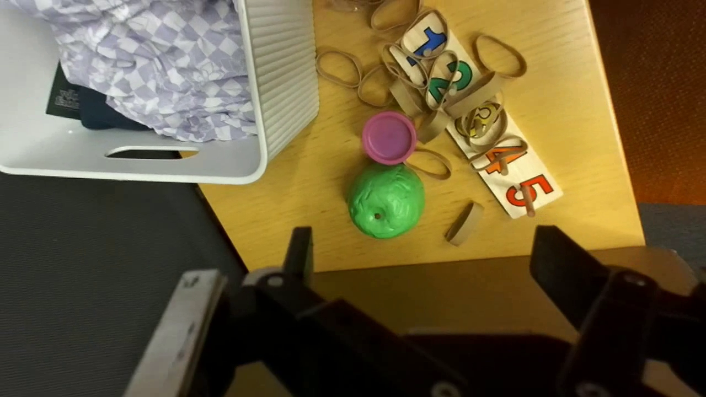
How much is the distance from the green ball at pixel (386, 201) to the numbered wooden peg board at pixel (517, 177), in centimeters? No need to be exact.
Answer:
The distance is about 14 centimeters.
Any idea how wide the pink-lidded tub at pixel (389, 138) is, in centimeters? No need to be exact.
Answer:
About 5 centimeters across.
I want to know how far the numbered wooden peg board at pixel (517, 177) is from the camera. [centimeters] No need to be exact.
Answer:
Approximately 41 centimeters.
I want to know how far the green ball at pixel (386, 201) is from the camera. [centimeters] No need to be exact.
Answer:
I'd estimate 39 centimeters.
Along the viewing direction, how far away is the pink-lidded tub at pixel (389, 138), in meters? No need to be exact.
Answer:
0.38 meters from the camera.
